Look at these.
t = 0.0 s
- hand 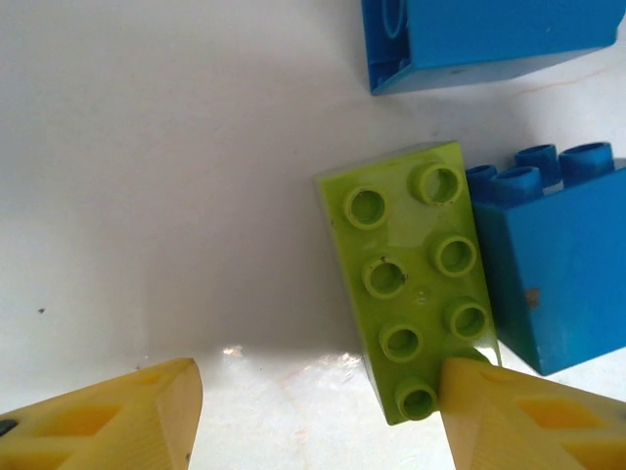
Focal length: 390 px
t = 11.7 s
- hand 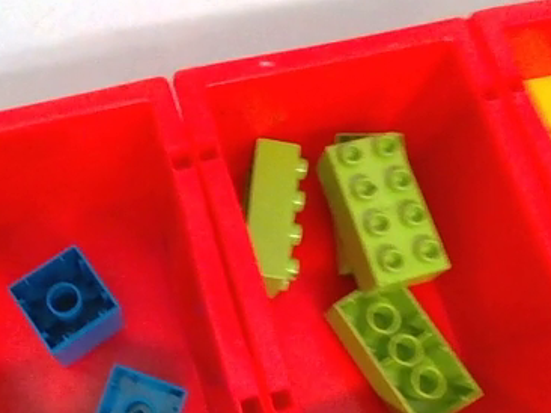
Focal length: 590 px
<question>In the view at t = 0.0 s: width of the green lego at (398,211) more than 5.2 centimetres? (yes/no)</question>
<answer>No</answer>
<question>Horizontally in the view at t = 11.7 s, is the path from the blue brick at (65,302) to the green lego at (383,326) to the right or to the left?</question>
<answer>Right</answer>
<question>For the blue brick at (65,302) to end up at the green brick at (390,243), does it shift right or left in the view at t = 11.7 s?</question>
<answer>Right</answer>
